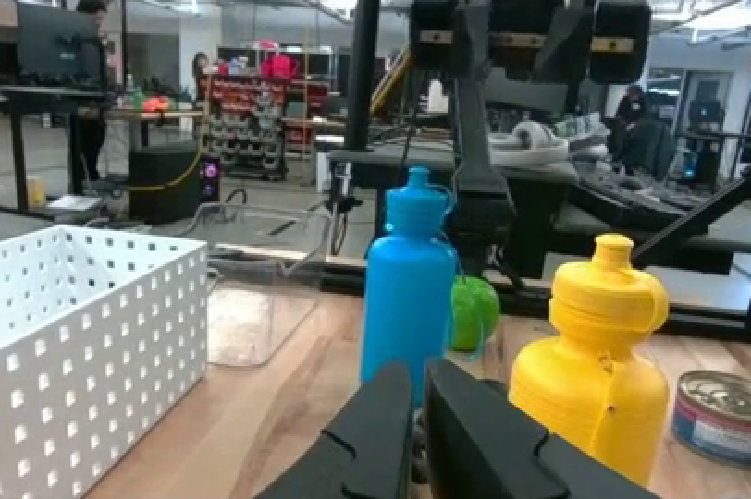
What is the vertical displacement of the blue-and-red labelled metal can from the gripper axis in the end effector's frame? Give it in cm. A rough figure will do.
down: 20

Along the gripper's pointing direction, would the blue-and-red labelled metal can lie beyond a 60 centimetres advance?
nope

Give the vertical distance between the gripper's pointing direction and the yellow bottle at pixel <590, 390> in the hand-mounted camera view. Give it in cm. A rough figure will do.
down: 8

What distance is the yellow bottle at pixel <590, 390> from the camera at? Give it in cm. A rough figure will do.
26

